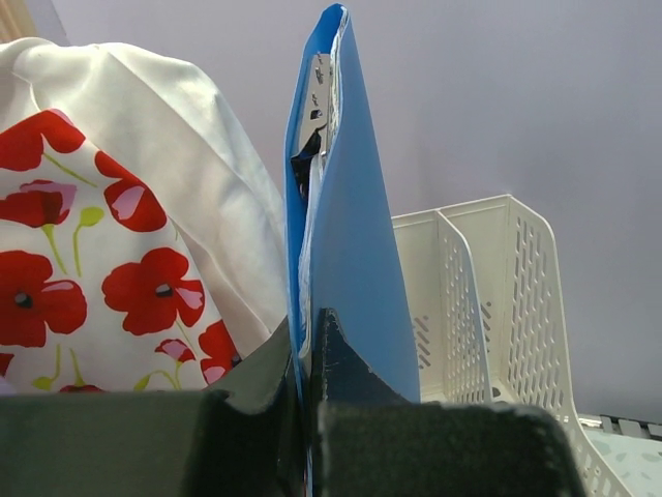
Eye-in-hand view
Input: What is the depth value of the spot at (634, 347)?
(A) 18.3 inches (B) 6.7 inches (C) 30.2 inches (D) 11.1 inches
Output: A
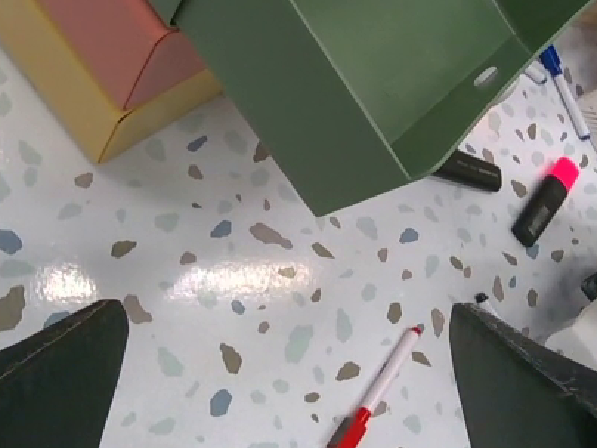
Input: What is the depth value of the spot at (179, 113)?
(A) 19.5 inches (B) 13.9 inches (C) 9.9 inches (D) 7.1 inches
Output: B
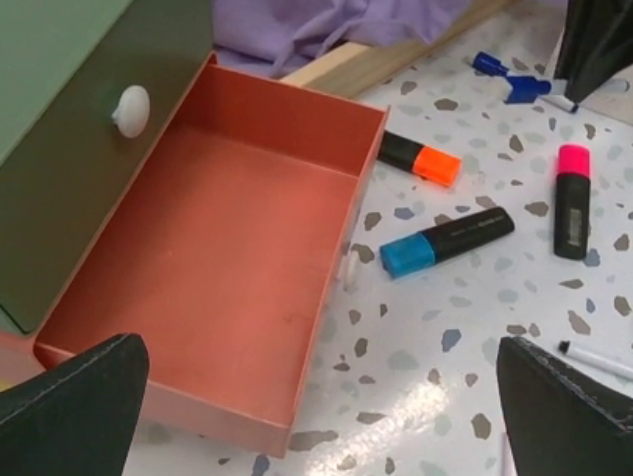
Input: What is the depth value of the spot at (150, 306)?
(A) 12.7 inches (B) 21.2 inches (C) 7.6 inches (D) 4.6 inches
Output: A
